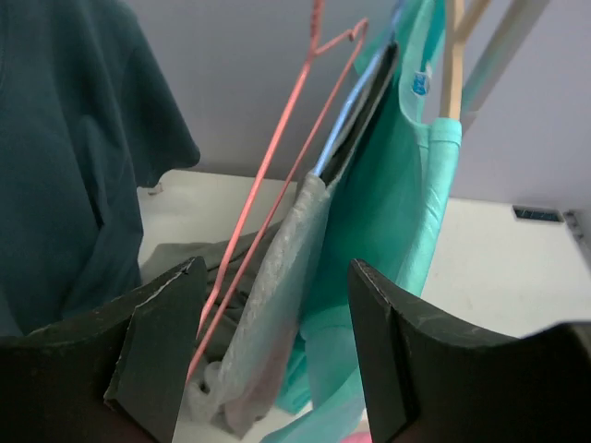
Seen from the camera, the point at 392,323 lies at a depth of 8.5 centimetres.
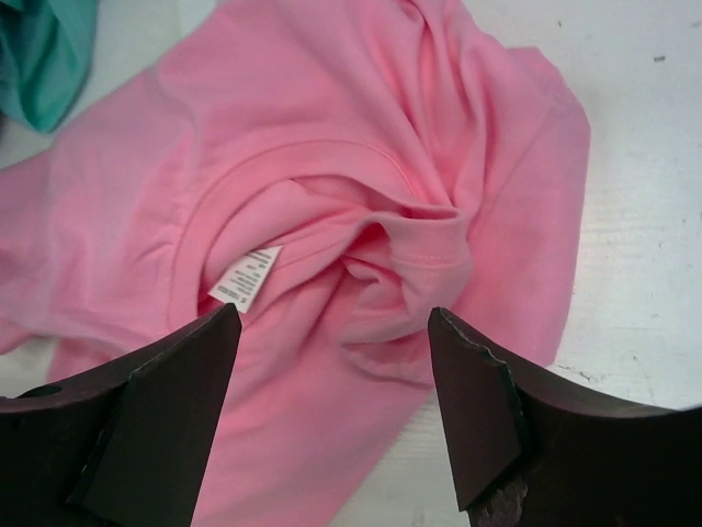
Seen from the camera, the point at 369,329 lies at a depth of 19.8 centimetres.
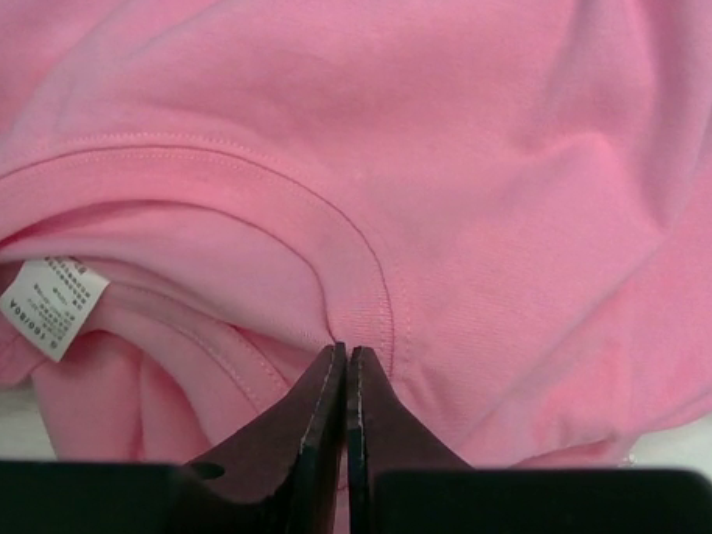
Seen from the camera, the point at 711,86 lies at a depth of 16.6 centimetres.
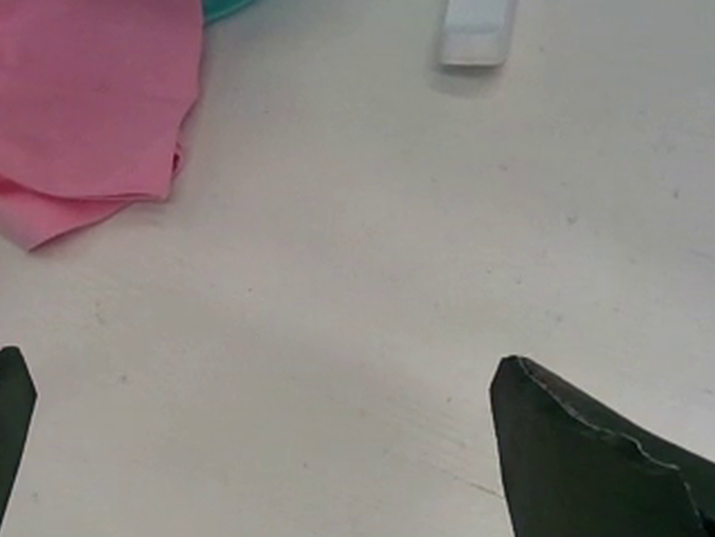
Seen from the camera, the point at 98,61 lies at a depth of 43.3 centimetres.
